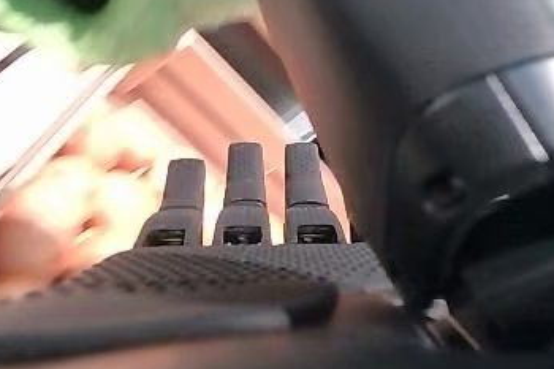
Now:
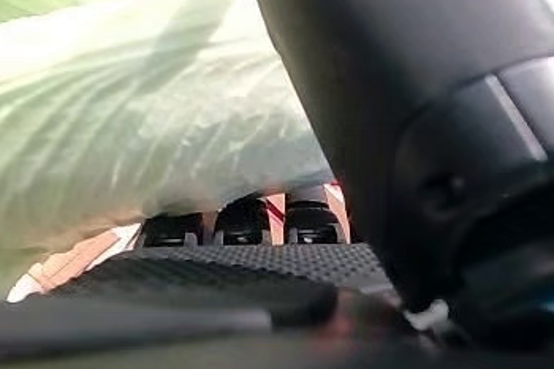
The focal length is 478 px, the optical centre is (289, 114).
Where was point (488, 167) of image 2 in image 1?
on the gripper
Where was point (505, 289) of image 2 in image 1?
on the gripper
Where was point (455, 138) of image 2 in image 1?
on the gripper
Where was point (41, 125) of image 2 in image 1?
out of view
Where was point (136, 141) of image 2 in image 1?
out of view
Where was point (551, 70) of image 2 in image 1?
on the gripper
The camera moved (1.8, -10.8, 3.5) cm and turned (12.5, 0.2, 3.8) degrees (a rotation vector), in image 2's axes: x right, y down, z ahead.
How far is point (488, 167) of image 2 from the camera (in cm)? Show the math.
In image 1: it moves with the camera, so can't triangulate
Depth by eye ≈ 5.1 cm
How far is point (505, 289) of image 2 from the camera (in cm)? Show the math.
In image 1: it moves with the camera, so can't triangulate
Depth by eye ≈ 5.5 cm
